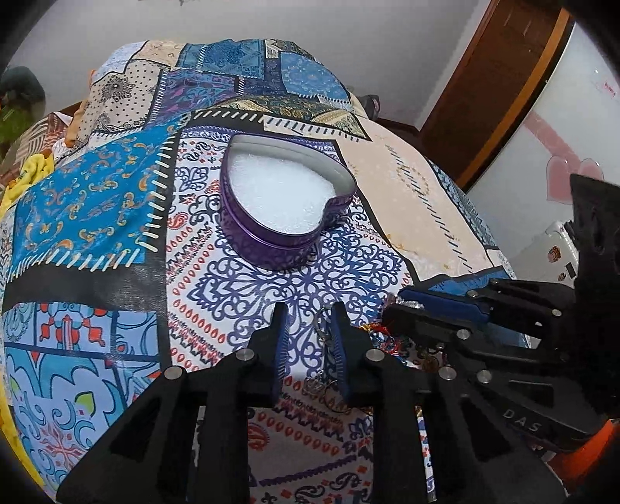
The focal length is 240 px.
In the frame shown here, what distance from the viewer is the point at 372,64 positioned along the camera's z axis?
127.4 centimetres

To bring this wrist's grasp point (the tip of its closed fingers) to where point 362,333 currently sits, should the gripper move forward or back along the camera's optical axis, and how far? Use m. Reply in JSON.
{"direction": "back", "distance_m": 0.037}

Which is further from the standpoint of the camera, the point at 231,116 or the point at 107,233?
the point at 231,116

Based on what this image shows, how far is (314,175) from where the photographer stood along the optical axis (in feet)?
0.599

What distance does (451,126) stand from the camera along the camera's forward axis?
150.1 cm

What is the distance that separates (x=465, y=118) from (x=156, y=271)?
2.063 metres

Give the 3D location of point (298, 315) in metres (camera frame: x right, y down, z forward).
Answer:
(-0.007, 0.037, 0.132)

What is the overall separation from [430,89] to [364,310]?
2.266m

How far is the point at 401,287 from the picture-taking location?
0.518 feet

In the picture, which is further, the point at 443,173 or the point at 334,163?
the point at 443,173

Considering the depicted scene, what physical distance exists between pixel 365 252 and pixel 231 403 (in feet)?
0.458

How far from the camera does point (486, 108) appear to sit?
1.148 metres

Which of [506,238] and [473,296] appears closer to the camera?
[473,296]

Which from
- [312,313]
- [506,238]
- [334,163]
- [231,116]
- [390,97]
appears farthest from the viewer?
[390,97]

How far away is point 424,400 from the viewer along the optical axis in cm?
5.8

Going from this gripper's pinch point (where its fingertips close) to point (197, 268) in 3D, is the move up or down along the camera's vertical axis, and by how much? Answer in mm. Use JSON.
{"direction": "up", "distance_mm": 24}

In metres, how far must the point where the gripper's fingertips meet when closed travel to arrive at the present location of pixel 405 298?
0.061

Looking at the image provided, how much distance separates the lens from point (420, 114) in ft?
5.924

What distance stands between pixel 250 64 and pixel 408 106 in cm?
173.5

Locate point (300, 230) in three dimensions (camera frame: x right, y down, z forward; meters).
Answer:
(-0.006, -0.011, 0.132)

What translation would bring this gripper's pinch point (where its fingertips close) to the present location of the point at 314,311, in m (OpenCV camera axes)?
(0.003, 0.001, 0.005)

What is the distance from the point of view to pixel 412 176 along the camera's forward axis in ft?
0.955

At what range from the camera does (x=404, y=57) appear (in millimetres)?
1245

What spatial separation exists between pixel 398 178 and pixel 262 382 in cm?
27.3

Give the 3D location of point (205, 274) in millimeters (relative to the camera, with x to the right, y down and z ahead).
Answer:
(-63, 15, 133)

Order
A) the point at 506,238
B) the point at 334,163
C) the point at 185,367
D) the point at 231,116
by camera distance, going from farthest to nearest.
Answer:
1. the point at 506,238
2. the point at 231,116
3. the point at 334,163
4. the point at 185,367
